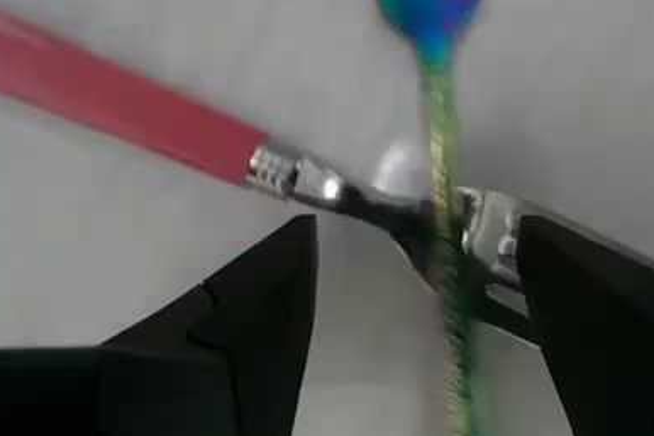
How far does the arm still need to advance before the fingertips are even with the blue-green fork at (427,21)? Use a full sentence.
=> The approach-axis offset between the TCP and the blue-green fork at (427,21) is 51 mm.
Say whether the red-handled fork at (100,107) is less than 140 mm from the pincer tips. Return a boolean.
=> true
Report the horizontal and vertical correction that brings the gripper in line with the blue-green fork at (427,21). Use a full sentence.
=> The alignment correction needed for the blue-green fork at (427,21) in the gripper's frame is 6 mm right and 36 mm up.
